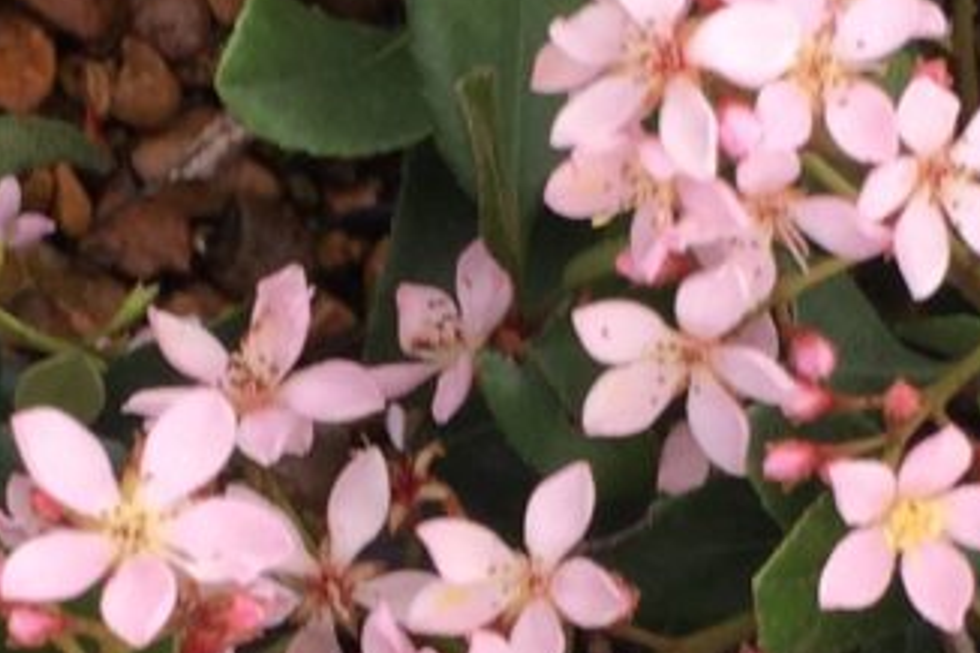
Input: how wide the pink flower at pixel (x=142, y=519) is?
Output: Approximately 2.4 cm
